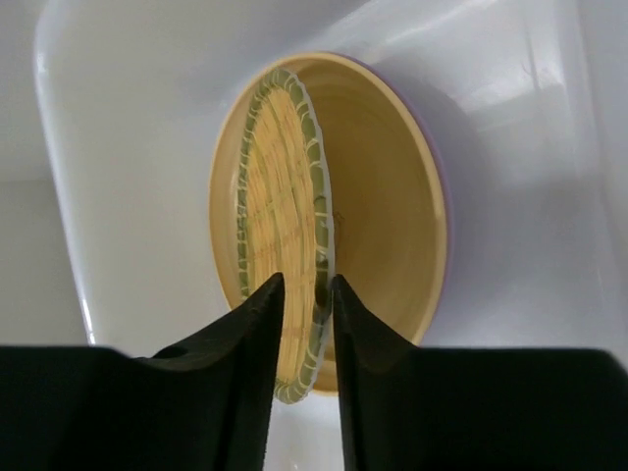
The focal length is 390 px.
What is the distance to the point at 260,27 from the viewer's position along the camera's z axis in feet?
0.766

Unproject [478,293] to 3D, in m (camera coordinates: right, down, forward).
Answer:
(0.079, 0.031, 0.196)

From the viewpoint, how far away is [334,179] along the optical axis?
232mm

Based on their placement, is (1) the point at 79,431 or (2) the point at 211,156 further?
(2) the point at 211,156

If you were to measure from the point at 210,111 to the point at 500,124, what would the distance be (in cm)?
21.2

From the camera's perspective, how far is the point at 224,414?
0.066 metres

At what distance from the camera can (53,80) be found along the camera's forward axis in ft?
0.784

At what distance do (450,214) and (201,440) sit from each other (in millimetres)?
144

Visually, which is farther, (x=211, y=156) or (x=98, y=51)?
(x=211, y=156)

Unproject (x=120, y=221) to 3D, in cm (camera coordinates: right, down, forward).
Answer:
(-13.9, -0.8, 26.2)

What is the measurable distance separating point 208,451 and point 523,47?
0.188m

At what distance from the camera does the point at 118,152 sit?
264mm

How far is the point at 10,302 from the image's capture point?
22.36 inches

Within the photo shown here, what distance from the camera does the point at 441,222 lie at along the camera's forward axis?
0.166 metres

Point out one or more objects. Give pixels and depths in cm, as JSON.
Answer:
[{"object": "pale yellow plate", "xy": [392, 216], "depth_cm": 20.3}, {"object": "woven bamboo plate", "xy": [280, 216], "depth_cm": 18.7}, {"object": "lavender plate", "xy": [445, 196], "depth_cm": 16.9}]

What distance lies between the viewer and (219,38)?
0.241 metres

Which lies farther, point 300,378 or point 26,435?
point 300,378

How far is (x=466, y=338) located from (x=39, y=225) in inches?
26.19
